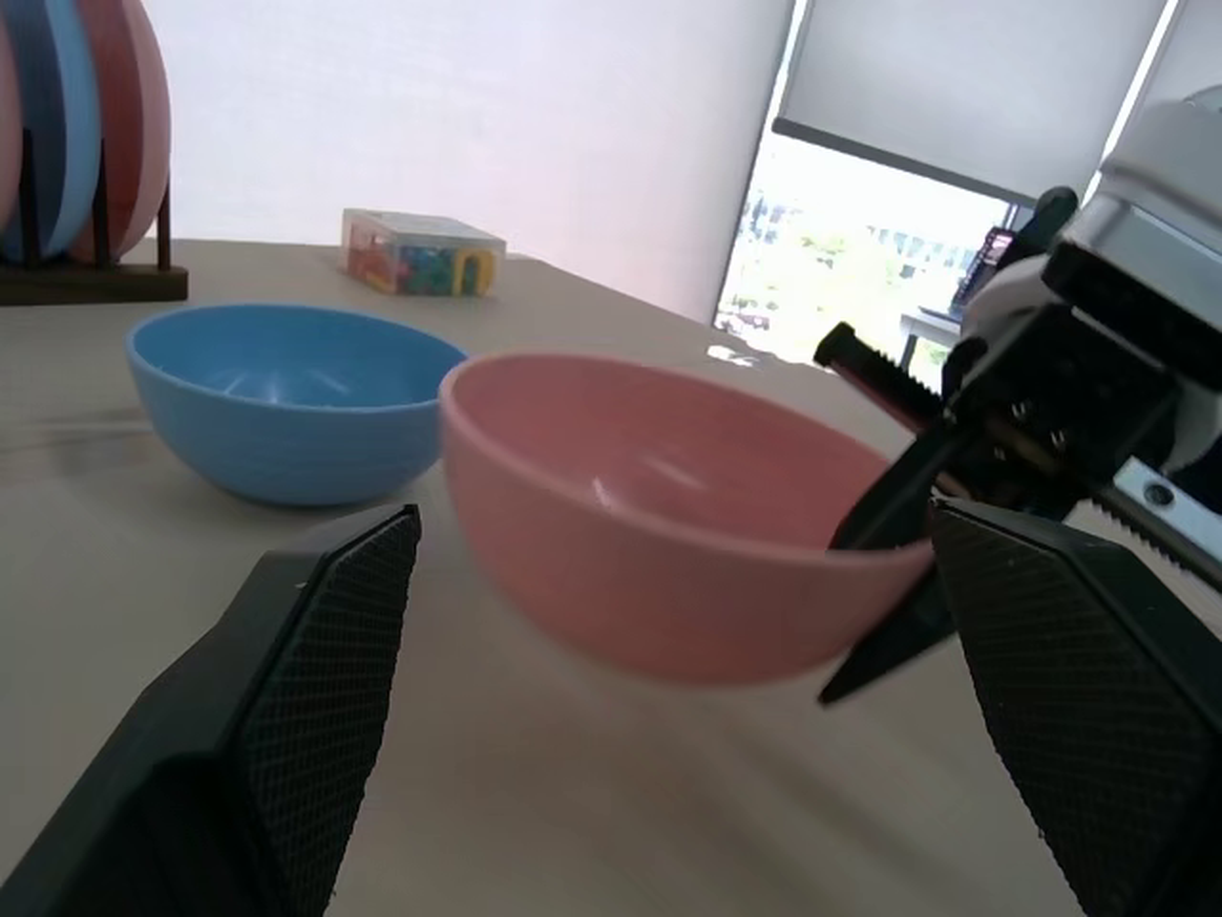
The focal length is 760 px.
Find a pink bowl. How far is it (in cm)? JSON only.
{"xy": [715, 554], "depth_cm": 14.2}
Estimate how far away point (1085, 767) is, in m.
0.07
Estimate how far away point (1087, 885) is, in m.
0.07
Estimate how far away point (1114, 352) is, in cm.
15.0
